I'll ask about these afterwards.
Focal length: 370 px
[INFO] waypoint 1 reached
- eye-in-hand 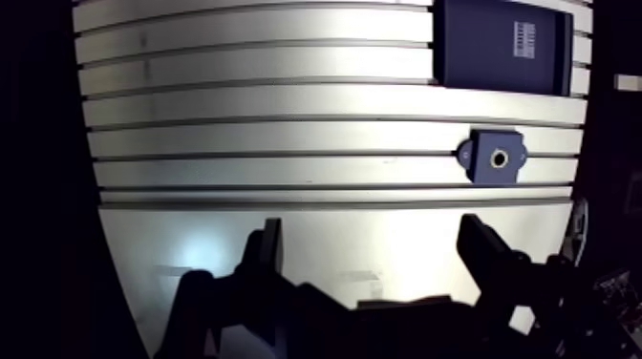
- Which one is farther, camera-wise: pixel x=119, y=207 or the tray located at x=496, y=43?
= pixel x=119, y=207
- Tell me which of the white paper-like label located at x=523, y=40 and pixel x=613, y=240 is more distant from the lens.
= pixel x=613, y=240
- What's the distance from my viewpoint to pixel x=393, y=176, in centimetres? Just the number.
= 50.9
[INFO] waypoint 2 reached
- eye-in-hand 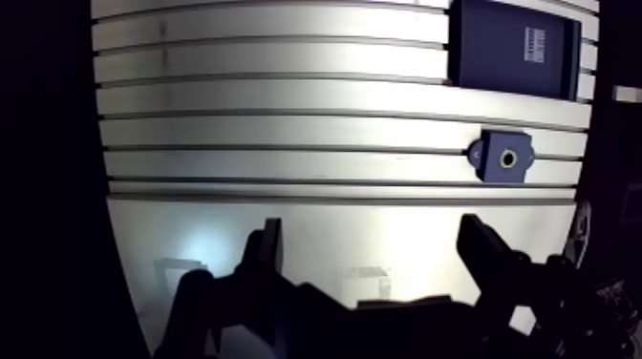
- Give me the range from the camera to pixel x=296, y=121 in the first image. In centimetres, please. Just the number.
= 48.5
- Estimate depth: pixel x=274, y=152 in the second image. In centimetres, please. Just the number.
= 51.0
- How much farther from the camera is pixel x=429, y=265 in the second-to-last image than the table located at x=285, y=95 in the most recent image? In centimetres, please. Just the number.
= 7.5
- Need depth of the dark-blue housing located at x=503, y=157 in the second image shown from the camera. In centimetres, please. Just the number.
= 47.8
